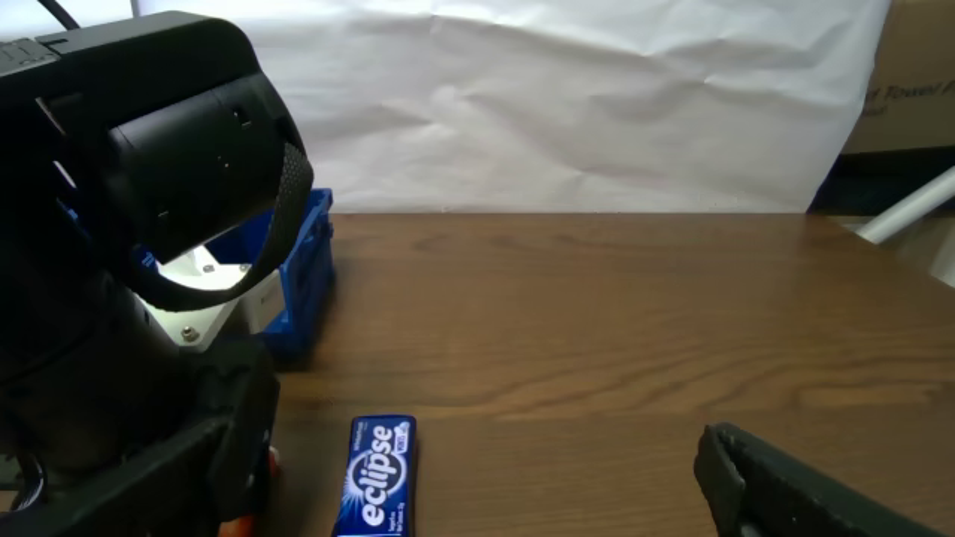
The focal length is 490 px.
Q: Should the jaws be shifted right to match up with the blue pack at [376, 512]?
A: no
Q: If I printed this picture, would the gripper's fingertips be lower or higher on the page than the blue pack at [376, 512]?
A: In the picture, the gripper's fingertips appear higher than the blue pack at [376, 512].
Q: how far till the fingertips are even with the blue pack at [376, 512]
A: Looks like 8.2 cm.
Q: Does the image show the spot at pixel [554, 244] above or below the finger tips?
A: In the image, the spot at pixel [554, 244] is above the finger tips.
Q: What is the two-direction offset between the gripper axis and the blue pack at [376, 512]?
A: You'd move 5.0 cm left and 14.5 cm down.
